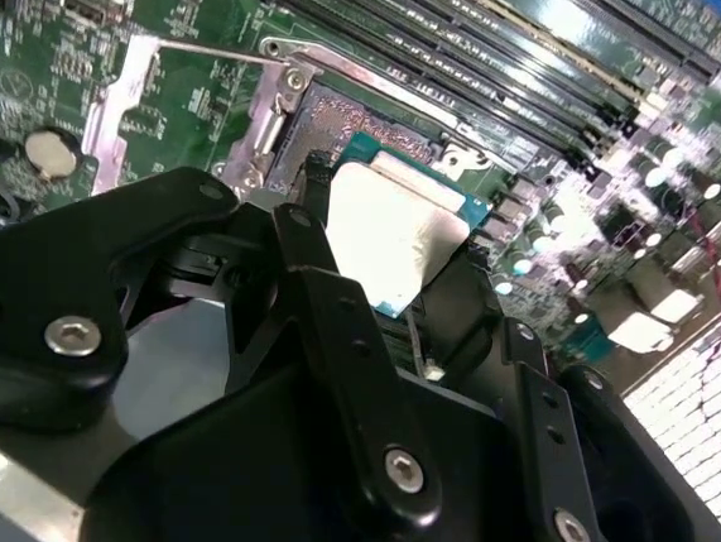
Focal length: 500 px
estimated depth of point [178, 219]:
9.0 cm
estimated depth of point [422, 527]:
5.8 cm
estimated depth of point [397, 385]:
7.4 cm
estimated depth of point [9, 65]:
18.5 cm
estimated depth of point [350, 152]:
13.5 cm
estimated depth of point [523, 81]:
18.8 cm
